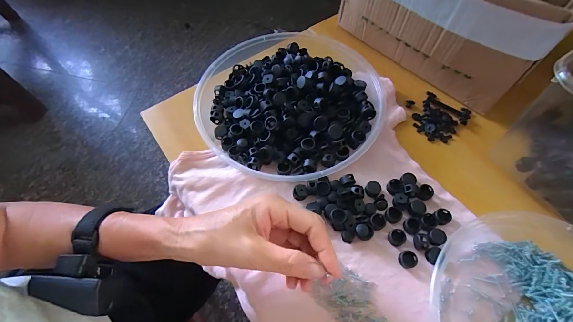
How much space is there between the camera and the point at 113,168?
3.009 feet

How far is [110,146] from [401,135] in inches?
37.13

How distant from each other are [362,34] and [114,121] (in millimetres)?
934

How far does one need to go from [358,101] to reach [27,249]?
386 mm

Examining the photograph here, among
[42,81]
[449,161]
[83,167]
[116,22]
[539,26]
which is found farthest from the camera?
[116,22]

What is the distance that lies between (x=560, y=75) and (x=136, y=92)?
45.19 inches

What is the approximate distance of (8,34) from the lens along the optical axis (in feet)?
3.82

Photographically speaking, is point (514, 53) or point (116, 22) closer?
point (514, 53)

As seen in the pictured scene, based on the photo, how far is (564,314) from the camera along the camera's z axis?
25.3 centimetres

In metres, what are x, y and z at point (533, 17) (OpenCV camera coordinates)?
(0.241, -0.140, 0.276)

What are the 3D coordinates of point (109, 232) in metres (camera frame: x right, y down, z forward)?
(-0.159, 0.065, 0.255)

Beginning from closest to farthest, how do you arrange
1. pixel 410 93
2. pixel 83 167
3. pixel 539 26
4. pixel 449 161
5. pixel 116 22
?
pixel 539 26
pixel 449 161
pixel 410 93
pixel 83 167
pixel 116 22

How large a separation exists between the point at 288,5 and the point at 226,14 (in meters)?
0.30

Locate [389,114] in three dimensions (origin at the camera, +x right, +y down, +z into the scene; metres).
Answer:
(0.137, -0.063, 0.379)

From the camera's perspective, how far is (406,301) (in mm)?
281

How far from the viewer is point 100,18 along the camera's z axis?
1295mm

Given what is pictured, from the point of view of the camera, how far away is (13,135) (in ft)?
3.19

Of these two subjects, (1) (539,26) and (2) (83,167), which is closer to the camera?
(1) (539,26)

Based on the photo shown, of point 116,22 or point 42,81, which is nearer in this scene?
point 42,81

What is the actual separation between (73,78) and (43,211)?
1.06m

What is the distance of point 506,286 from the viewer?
0.28 meters

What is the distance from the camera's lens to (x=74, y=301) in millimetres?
237

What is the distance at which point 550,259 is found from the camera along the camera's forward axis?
0.910 feet
